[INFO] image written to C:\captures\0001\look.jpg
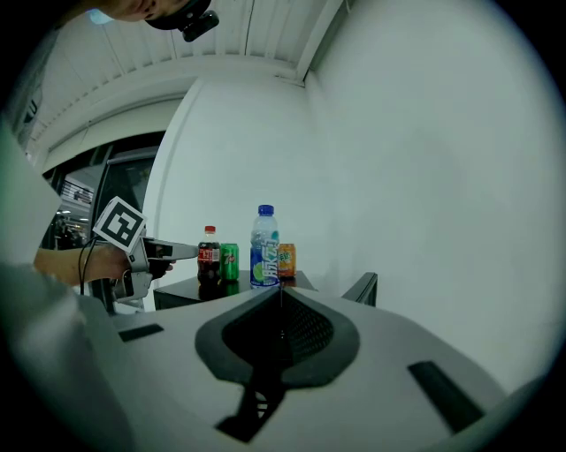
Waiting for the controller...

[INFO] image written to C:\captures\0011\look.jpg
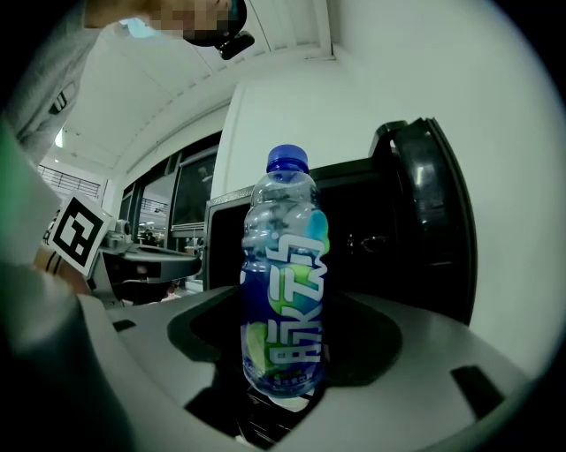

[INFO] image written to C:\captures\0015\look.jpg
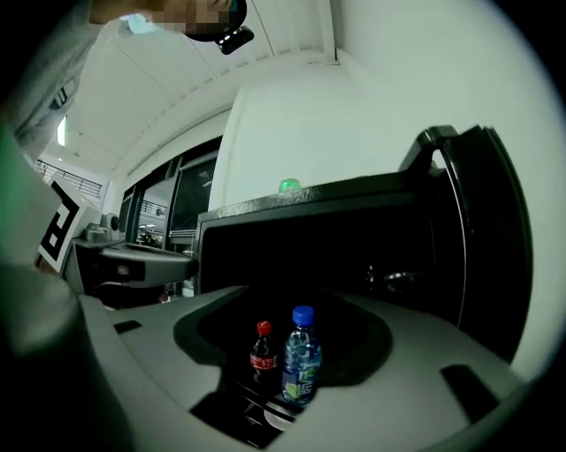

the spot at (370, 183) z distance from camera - 10.7 centimeters.
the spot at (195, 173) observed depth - 125.0 centimeters.
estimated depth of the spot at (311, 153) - 63.0 centimeters.
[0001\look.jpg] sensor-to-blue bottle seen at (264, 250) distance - 29.0 centimeters.
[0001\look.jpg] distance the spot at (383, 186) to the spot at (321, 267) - 51.0 centimeters.
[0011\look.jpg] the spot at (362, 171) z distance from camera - 13.8 centimeters.
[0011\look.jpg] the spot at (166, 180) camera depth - 175.2 centimeters.
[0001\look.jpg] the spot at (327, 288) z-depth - 69.4 centimeters.
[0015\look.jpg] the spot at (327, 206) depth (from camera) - 12.5 centimeters.
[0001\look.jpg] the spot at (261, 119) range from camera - 78.4 centimeters.
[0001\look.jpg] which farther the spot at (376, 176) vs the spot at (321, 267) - The spot at (321, 267).
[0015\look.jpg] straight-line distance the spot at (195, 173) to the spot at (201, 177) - 12.5 centimeters.
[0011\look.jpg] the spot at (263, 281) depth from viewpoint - 7.4 centimeters.
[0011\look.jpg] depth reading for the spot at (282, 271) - 7.2 centimeters.
